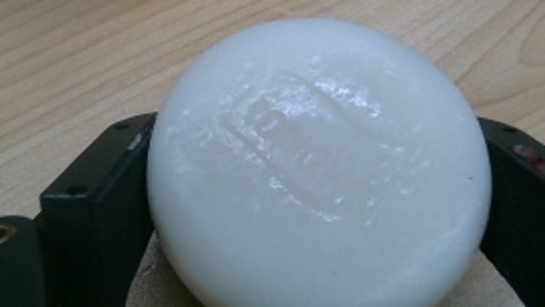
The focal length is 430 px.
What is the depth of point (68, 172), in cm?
7.2
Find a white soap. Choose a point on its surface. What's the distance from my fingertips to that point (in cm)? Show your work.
Where the fingertips would meet: at (305, 142), depth ≈ 11.2 cm
White soap: at (320, 182), depth ≈ 7.2 cm
Forward = object depth - fingertip depth = 7.2 - 11.2 = -4.0 cm
Right of the fingertips ≈ -0.1 cm
Down from the fingertips ≈ 0.4 cm
Straight-line distance = √(forward² + right² + down²) = √((-4.0)² + (-0.1)² + 0.4²) = 4.0 cm
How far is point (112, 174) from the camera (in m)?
0.07
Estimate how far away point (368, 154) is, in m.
0.07
